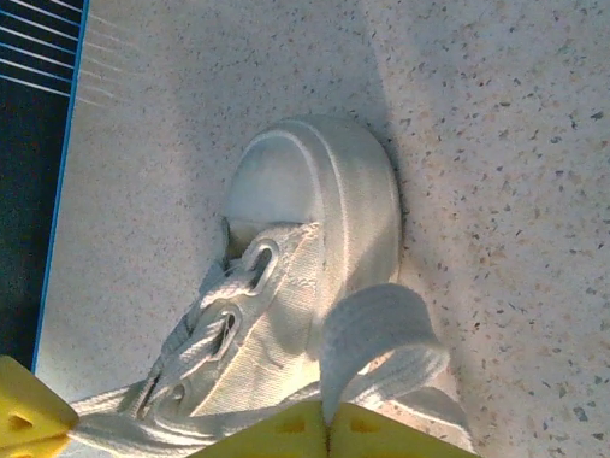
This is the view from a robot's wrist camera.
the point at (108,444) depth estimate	15 cm
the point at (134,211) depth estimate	43 cm
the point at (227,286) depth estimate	19 cm
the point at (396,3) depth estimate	23 cm
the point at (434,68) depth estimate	20 cm
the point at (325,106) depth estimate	25 cm
